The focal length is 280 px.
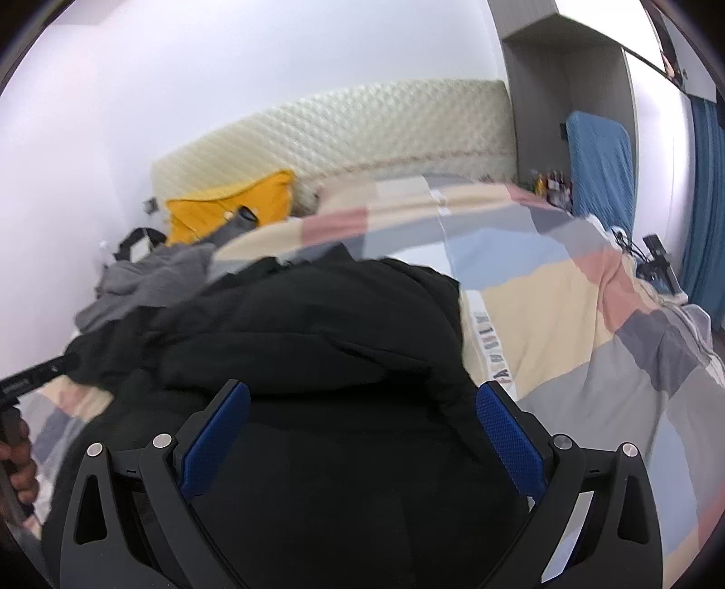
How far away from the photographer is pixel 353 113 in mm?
908

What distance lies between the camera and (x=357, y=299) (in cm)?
25.1

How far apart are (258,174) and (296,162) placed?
0.568 feet

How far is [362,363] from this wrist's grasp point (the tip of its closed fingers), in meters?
0.085

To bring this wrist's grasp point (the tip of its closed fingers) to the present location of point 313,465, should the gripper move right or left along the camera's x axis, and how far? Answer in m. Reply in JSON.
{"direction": "left", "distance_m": 0.036}

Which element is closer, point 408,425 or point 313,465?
point 313,465

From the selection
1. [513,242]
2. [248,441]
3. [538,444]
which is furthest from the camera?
[513,242]

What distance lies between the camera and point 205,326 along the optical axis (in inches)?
11.34

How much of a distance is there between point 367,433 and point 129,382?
36.8 cm

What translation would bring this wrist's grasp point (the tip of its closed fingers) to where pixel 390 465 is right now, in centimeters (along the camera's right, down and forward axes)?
(2.2, 8.8, 5.4)

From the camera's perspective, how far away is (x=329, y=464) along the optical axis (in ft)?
0.593

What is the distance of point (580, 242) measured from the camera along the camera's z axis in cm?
44.8

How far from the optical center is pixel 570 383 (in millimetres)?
214

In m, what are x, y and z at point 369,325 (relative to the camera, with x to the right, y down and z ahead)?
(0.007, 0.020, 0.228)

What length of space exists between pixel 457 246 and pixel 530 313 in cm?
22.0

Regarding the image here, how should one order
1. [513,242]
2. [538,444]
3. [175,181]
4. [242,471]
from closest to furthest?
[538,444] < [242,471] < [513,242] < [175,181]

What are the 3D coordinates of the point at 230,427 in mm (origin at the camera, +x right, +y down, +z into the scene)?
(-49, 48, 90)

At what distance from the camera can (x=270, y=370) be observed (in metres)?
0.228

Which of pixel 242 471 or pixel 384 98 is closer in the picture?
pixel 242 471

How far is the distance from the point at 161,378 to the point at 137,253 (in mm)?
1296

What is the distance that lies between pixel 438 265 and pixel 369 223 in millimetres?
277

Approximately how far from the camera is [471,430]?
0.188 m

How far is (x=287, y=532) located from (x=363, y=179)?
1.046m

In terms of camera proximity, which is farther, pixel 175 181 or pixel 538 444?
pixel 175 181

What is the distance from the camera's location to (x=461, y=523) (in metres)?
0.133

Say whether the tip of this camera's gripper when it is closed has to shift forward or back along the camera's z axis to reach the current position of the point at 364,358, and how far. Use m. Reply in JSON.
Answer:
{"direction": "forward", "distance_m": 0.085}

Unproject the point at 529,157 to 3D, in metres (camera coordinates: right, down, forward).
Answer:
(0.749, -0.637, 0.947)
